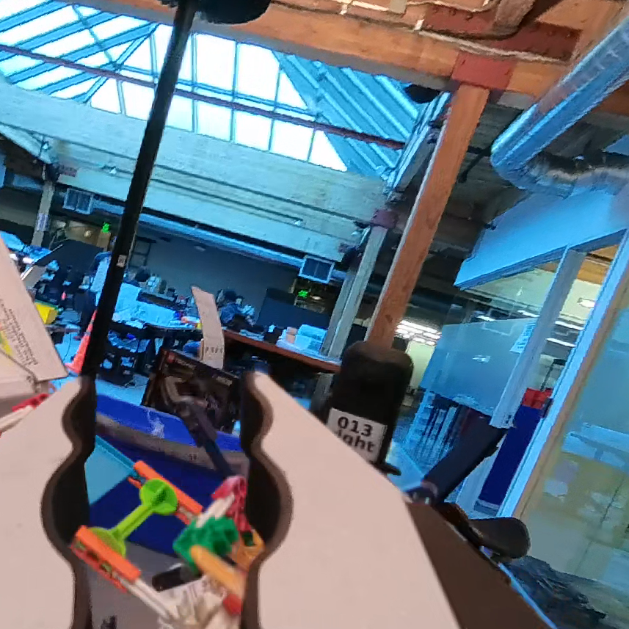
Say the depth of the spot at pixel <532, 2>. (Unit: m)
4.33

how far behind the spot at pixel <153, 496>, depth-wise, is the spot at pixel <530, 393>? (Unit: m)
5.31

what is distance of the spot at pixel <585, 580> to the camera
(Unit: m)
4.17

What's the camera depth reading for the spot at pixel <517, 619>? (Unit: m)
0.08

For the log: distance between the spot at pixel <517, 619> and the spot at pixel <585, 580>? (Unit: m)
4.78

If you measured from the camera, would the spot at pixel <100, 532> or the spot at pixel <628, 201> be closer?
spot at pixel <100, 532>

